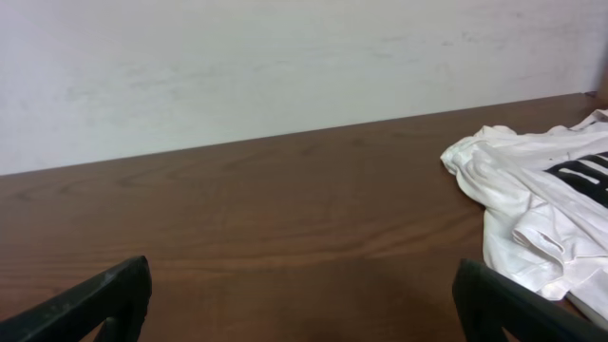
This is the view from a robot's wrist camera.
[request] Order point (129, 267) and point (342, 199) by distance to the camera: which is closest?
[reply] Point (129, 267).
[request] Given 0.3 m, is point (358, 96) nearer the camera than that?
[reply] No.
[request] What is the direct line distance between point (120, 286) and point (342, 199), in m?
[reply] 0.341 m.
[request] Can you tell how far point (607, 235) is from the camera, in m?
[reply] 0.265 m.
